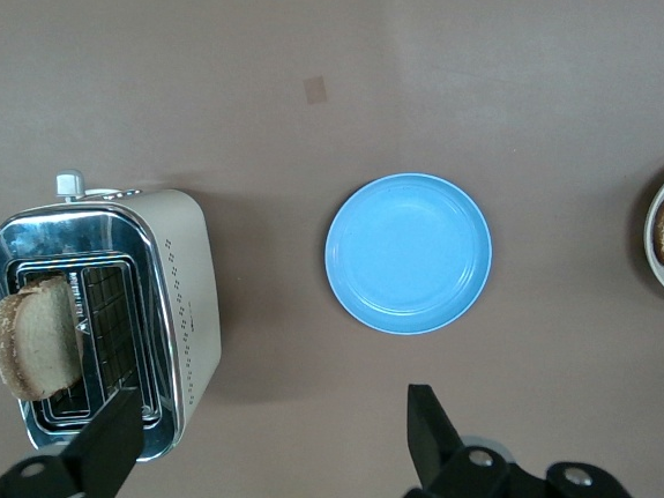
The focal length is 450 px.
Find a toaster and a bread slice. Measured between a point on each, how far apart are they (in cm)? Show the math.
Toaster: at (129, 249), depth ≈ 38.0 cm
Bread slice: at (37, 336), depth ≈ 37.3 cm
Offset in the image plane ≈ 10.6 cm
Depth offset = 38.0 − 37.3 = 0.7 cm
Distance = √(offset in the image plane² + depth offset²) = √(10.6² + 0.7²) = 10.6 cm
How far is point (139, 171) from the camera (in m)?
0.552
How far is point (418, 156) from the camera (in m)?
0.539
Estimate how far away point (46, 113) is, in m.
0.545
